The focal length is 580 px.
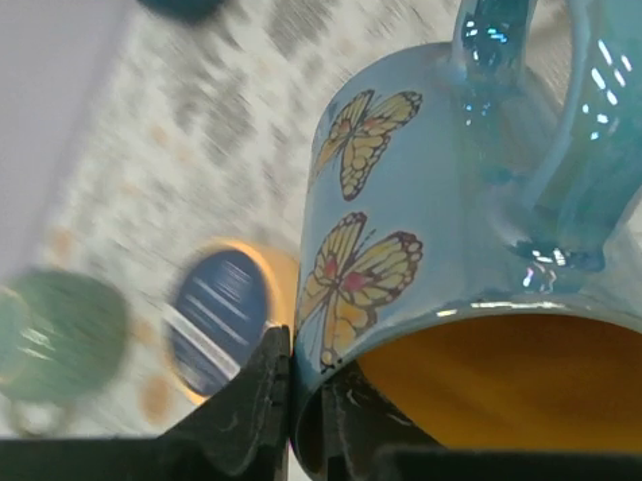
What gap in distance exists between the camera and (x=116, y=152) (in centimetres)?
52.7

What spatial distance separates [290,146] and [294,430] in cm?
30.7

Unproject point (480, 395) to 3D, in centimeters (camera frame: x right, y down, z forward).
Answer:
(4.1, 4.0, 14.8)

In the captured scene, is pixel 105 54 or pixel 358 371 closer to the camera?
pixel 358 371

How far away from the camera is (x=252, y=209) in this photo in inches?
16.17

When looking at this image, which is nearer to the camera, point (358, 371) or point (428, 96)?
point (358, 371)

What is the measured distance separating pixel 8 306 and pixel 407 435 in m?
0.43

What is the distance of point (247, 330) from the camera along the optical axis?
1.126 feet

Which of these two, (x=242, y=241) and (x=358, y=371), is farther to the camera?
(x=242, y=241)

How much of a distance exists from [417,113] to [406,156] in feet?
0.05

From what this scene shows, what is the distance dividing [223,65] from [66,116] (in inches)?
7.70

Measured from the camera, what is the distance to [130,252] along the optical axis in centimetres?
49.2

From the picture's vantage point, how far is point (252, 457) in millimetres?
67

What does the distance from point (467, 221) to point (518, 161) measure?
0.02 metres

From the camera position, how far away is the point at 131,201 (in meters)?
0.50

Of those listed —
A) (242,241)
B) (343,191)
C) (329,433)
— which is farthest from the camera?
(242,241)

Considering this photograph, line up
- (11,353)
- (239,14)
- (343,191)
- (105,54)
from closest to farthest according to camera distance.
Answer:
(343,191), (11,353), (239,14), (105,54)

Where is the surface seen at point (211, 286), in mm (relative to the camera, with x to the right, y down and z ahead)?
(-70, 29, 369)

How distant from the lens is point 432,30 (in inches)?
13.62

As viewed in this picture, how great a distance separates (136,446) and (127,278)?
0.48 meters

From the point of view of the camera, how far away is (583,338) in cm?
14.0

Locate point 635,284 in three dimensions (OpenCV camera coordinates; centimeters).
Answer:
(5.7, 0.8, 10.6)

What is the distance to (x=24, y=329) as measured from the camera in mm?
413
